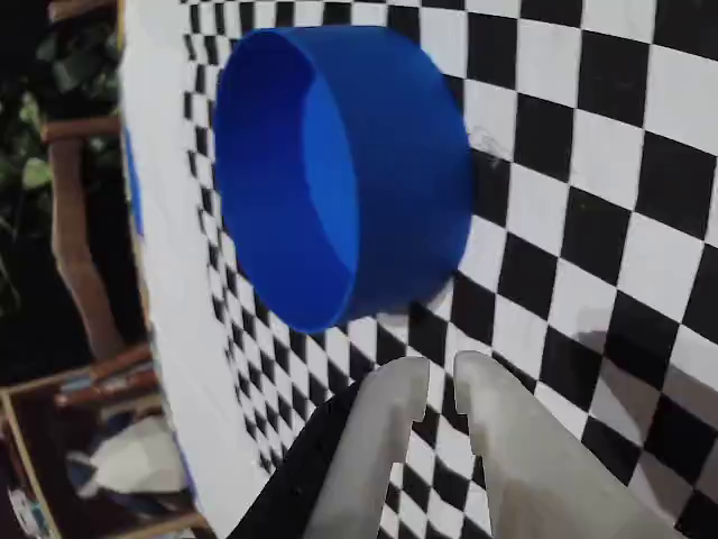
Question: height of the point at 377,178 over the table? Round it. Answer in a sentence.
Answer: Its height is 0.04 m.

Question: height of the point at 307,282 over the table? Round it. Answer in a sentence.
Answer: Its height is 0.02 m.

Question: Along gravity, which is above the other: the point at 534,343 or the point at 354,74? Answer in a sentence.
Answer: The point at 354,74 is higher.

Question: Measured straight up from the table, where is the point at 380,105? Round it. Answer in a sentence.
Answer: It's 0.03 m up.

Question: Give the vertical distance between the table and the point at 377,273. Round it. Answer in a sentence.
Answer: It's 0.03 m up.

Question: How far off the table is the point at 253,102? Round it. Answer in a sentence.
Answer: Its height is 0.03 m.

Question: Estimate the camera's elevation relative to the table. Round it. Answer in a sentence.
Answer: It's 0.12 m up.

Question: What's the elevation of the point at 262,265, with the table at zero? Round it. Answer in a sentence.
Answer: Its height is 0.03 m.

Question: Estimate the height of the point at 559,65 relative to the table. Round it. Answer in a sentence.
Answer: Its height is 0.00 m.

